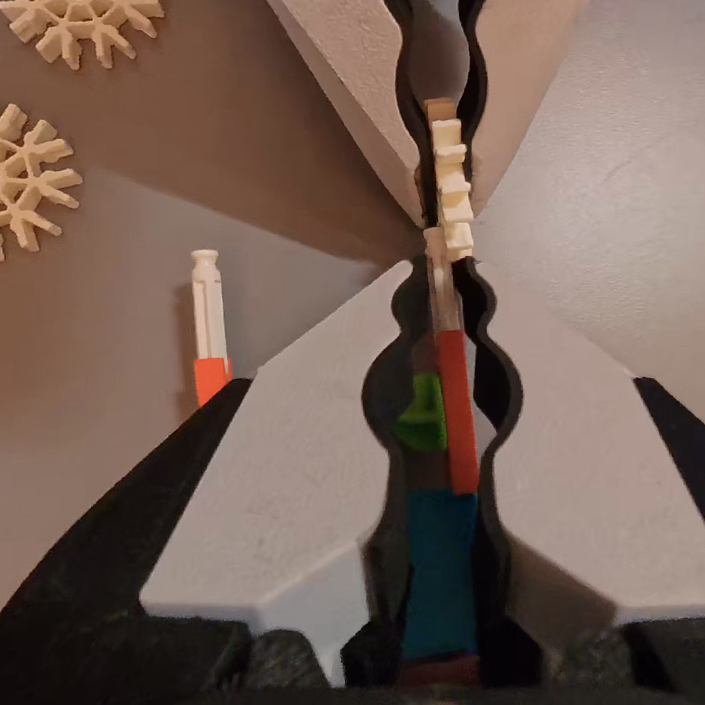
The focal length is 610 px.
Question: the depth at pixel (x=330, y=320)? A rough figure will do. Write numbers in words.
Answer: four inches

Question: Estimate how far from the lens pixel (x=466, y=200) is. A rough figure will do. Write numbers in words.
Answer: five inches

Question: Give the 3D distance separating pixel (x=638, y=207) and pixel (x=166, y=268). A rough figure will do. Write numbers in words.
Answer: five inches

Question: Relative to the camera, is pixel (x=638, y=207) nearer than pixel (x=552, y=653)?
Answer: no

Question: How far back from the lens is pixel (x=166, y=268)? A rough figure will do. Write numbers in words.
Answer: six inches

